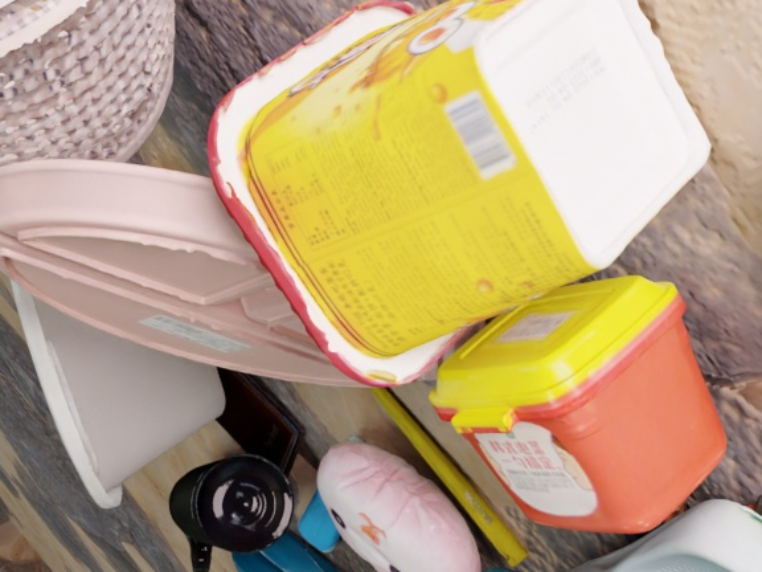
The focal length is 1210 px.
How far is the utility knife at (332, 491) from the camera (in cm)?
83.4
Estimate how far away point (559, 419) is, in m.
0.418
